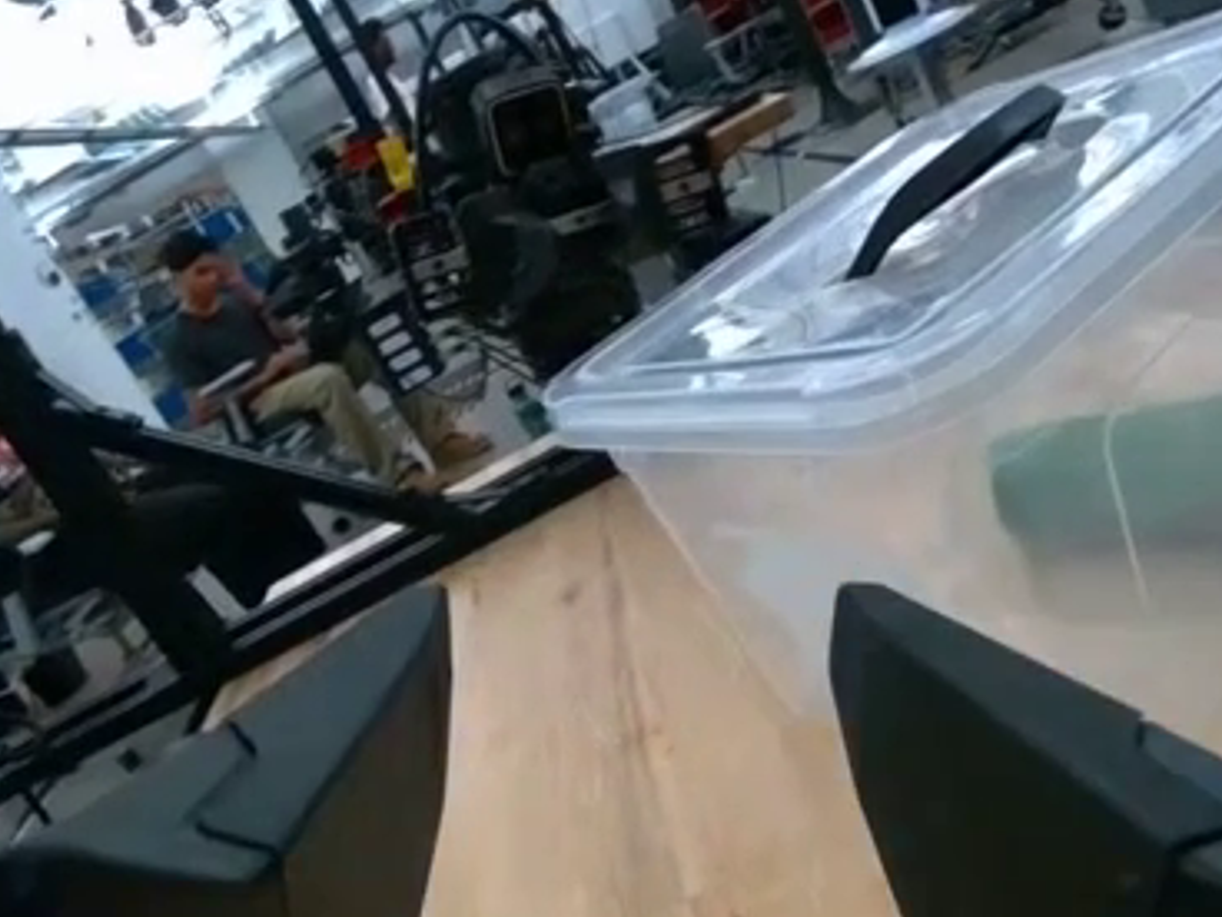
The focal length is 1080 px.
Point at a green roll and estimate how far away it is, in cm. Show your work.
Location: (1217, 463)
Edge pixels: (1154, 408), (1175, 543)
Span in pixels = √((1175 - 1154)² + (543 - 408)²) = 137 px
True span ≈ 3.8 cm
Distance = focal length · true span / span in pixels = 1080 · 3.8 / 137 = 30.0 cm
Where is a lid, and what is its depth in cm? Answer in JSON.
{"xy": [1077, 134], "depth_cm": 34.8}
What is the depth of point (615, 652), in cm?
52.5
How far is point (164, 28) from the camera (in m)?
4.460
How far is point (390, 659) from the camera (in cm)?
8.6
